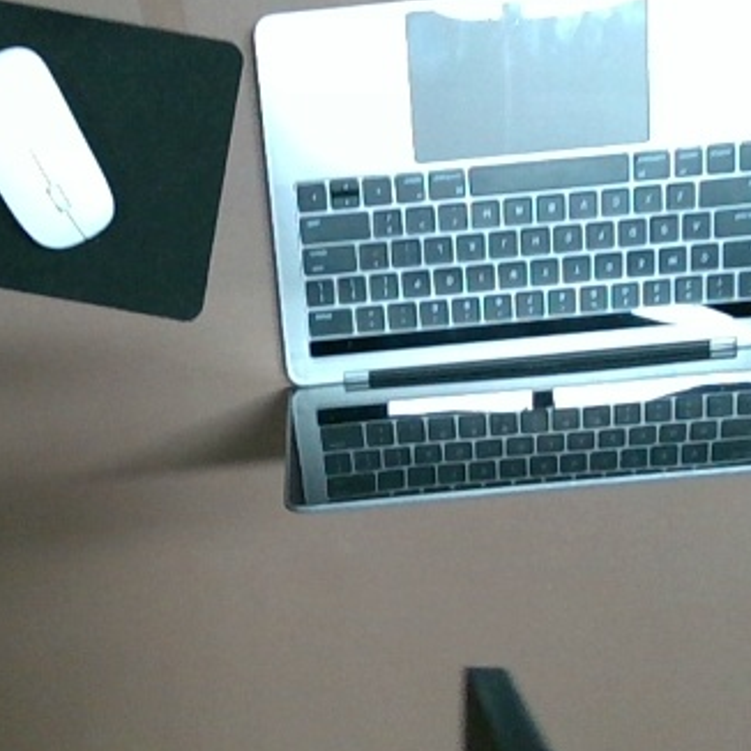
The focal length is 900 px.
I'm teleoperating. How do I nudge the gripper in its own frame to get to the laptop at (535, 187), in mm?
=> right 157 millimeters / up 130 millimeters / forward 359 millimeters
